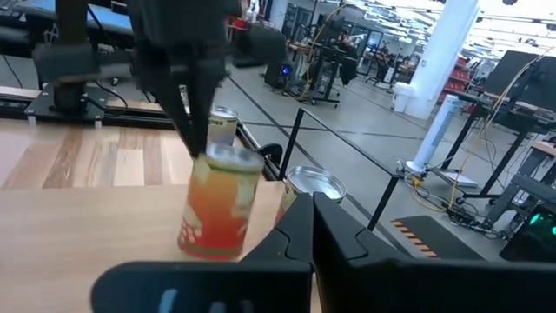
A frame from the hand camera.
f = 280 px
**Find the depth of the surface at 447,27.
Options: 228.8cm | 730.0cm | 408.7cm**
408.7cm

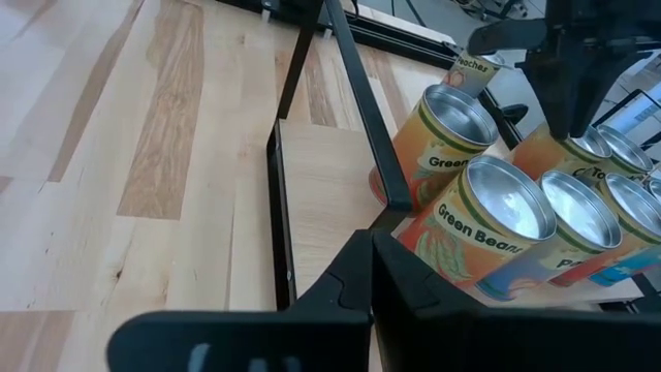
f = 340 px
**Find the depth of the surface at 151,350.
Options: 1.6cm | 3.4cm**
3.4cm

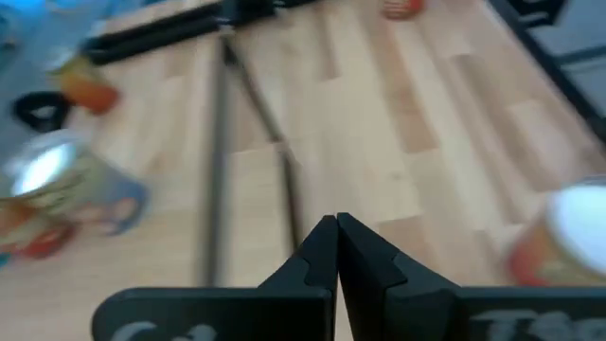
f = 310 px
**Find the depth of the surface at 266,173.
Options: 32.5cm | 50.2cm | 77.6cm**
32.5cm

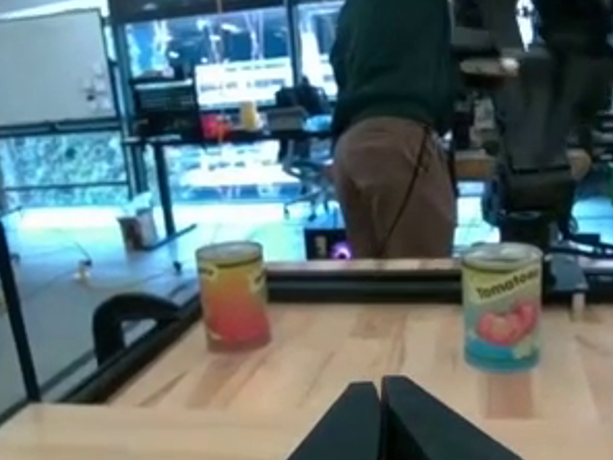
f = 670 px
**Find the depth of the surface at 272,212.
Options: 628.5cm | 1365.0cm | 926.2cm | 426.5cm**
426.5cm

